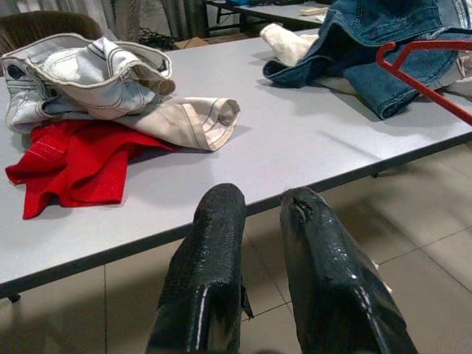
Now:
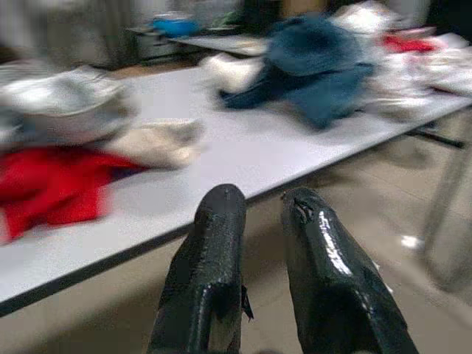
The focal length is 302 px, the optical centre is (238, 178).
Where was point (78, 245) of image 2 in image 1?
[90, 229]
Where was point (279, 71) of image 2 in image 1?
[340, 41]
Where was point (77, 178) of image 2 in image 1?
[102, 155]
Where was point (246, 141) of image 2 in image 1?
[293, 124]
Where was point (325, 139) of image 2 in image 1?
[391, 127]
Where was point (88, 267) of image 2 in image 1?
[93, 255]
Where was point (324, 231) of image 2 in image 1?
on the gripper
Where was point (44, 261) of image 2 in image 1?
[54, 243]
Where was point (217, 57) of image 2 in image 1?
[277, 25]
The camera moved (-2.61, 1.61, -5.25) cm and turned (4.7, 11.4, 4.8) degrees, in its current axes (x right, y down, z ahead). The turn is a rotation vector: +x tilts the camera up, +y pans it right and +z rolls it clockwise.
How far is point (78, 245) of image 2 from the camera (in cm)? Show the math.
Same point in image 1: (90, 229)
Lens distortion: small
Without the rotation = (90, 229) rotated by (-4.7, -11.4, -4.8) degrees = (9, 281)
Disparity in x = 9 - 78 = -69 px
Pixels from centre = 9 - 238 = -229 px
Depth = (focal length · move right - pixels from centre · move ahead) / disparity = (302 · (-2.61) - (-229) · (-5.25)) / (-69) = (-788.22 - 1202.25) / (-69) = -1990.47 / (-69) = 28.8 cm
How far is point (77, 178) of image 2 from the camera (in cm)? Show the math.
Same point in image 1: (102, 155)
Lens distortion: small
Without the rotation = (102, 155) rotated by (-4.7, -11.4, -4.8) degrees = (21, 194)
Disparity in x = 21 - 77 = -56 px
Pixels from centre = 21 - 238 = -217 px
Depth = (focal length · move right - pixels from centre · move ahead) / disparity = (302 · (-2.61) - (-217) · (-5.25)) / (-56) = (-788.22 - 1139.25) / (-56) = -1927.47 / (-56) = 34.4 cm
